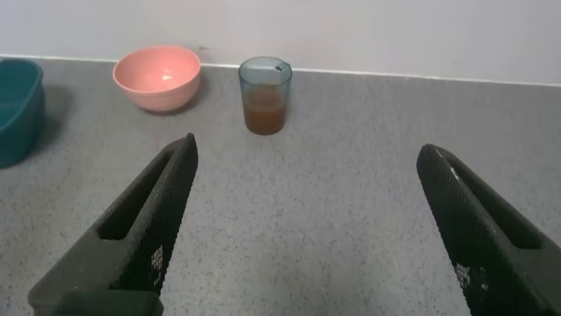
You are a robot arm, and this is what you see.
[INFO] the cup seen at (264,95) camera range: 18 in.
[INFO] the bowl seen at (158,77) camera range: 23 in.
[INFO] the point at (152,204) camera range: 3 in.
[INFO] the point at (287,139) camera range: 21 in.
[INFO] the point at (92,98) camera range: 23 in.
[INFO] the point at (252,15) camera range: 23 in.
